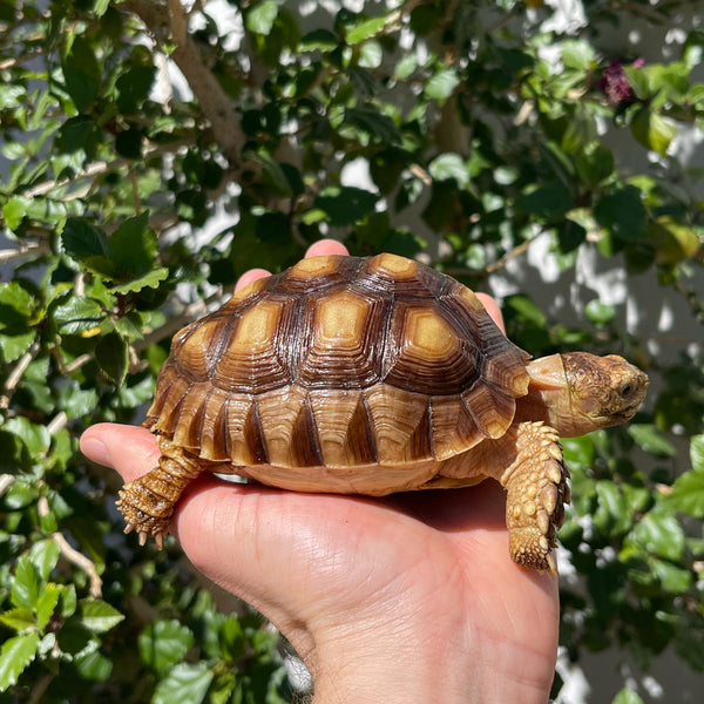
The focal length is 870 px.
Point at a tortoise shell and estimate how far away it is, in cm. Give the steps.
Position in the image: (342, 371)
Opposite edges: (155, 392), (525, 353)
Apparent size = sqrt((525 - 155)^2 + (392 - 353)^2) = 372 px
Actual size: about 11.0 cm
Depth = focal length * actual size / apparent size = 870 * 11.0 / 372 = 25.7 cm
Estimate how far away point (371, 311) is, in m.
0.26
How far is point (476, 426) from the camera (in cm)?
25.4
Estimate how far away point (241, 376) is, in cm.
26.0
